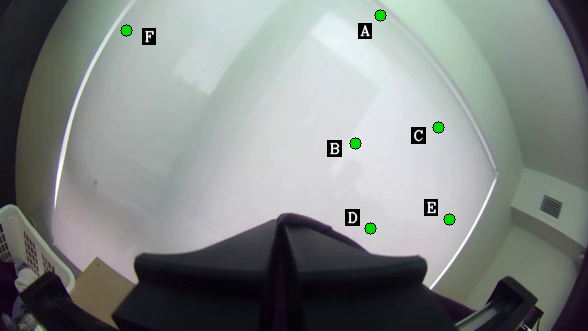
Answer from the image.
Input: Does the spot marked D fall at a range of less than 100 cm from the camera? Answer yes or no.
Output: Yes.
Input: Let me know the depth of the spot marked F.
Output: Depth: 46.7 cm.
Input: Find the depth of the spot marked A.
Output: 54.7 cm.
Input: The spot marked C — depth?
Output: 63.5 cm, roughly.
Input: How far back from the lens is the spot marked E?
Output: Depth: 71.9 cm.
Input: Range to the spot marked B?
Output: Roughly 61.0 cm from the viewpoint.
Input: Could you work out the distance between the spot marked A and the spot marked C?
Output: 47.4 cm or so.
